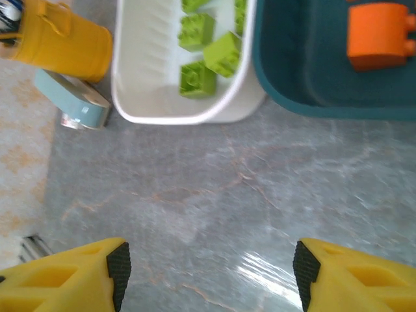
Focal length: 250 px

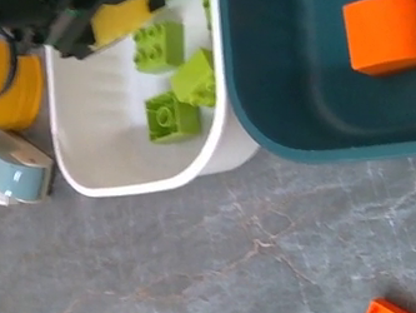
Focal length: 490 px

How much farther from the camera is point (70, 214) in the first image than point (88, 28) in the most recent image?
16.4 cm
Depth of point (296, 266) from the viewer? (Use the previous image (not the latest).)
9.2 cm
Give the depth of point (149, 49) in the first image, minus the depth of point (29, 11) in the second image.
6.8 cm
